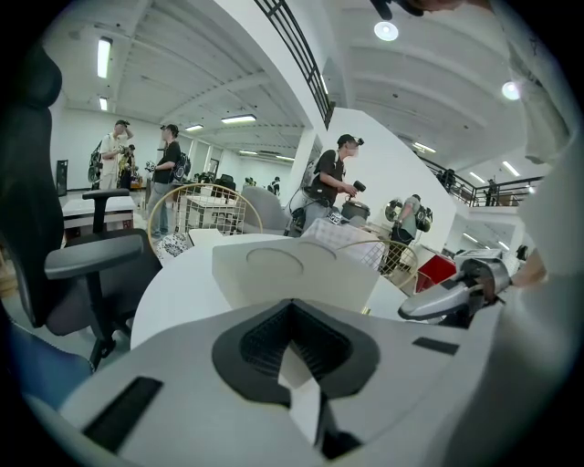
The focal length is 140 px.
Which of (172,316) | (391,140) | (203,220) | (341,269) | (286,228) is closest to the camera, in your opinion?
(172,316)

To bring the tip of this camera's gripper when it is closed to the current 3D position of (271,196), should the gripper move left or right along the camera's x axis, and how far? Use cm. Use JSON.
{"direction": "left", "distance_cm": 13.6}

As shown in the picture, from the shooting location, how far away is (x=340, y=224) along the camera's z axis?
1314 mm

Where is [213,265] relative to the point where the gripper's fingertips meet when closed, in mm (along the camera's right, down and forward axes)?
(-119, -6, 69)

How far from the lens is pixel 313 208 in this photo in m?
1.400

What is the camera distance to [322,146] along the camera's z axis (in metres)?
3.306

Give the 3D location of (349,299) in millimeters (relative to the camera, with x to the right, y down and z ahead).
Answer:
(68, 78, 145)

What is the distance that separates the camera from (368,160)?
2951mm

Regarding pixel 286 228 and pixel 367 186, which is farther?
pixel 367 186

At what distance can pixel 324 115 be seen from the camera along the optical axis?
3043mm

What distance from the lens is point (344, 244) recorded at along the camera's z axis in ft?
3.693

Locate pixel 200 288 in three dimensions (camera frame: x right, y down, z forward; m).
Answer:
(-0.119, 0.074, 0.155)

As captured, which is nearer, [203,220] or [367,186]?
[203,220]

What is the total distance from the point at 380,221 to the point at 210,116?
18.300 feet

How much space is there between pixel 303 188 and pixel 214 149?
201.59 inches

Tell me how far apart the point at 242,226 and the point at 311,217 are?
28.18 inches

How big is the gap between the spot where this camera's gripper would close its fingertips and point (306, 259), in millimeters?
111

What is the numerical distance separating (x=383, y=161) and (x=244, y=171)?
5189mm

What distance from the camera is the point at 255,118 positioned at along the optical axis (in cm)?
250.1

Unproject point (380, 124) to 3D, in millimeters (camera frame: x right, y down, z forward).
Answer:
(2314, -2828, 2674)

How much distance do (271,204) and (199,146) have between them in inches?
222.88

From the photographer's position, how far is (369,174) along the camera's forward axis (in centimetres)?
299.6

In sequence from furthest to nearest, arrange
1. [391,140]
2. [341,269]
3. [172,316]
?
1. [391,140]
2. [341,269]
3. [172,316]

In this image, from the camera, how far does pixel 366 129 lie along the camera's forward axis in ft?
9.262

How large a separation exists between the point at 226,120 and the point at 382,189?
4293 millimetres

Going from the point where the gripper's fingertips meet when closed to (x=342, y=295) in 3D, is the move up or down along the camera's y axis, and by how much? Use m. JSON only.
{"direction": "down", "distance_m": 0.022}

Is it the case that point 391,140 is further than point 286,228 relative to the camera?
Yes
